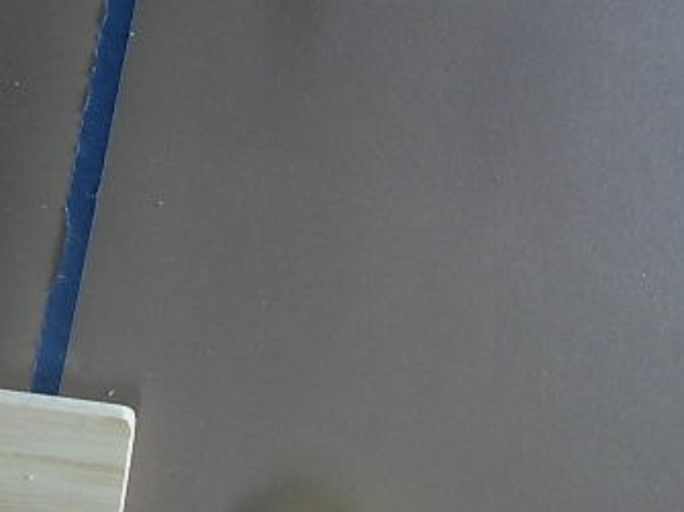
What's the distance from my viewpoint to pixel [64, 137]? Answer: 0.322 m.
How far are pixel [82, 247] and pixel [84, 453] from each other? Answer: 0.071 m.
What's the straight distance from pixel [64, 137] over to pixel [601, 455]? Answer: 0.230 m.
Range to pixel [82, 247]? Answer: 0.327 m.
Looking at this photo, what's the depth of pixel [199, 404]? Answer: 0.338 m.
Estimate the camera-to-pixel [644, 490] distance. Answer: 0.369 m.
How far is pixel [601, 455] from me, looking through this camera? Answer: 0.365 m.
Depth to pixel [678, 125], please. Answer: 0.357 m.
